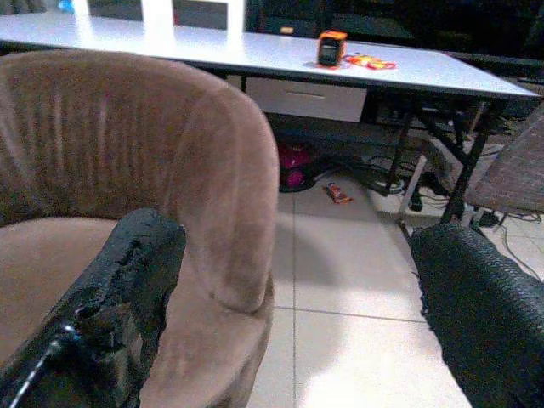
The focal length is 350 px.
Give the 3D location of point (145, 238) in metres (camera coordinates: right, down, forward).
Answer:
(-0.029, 0.009, 0.078)

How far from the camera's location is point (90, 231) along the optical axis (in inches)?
30.35

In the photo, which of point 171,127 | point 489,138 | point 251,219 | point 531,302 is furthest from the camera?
point 489,138

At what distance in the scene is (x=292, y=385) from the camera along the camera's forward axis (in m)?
0.902

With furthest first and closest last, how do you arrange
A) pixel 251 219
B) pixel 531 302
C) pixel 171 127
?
pixel 171 127 > pixel 251 219 > pixel 531 302

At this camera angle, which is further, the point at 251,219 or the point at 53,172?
the point at 53,172

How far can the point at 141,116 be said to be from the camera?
74.0 cm

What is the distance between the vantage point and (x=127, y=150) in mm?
752

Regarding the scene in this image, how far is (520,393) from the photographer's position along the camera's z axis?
0.064 meters

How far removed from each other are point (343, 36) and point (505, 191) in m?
0.648

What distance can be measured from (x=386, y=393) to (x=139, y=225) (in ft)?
3.354

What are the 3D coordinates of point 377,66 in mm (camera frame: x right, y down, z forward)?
(299, -376, 973)

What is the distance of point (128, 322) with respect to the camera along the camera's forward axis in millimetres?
63

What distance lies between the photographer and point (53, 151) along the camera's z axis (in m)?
0.756

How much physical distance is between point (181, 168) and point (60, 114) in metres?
0.303

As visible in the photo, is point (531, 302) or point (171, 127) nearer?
point (531, 302)

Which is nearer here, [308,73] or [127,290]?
[127,290]

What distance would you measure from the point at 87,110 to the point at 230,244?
469mm

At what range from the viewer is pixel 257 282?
1.866 ft

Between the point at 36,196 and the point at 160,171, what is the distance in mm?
305

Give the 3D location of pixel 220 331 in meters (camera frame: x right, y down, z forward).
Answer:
(-0.089, 0.226, 0.592)

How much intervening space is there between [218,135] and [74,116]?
352 millimetres

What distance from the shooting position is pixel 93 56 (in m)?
0.779
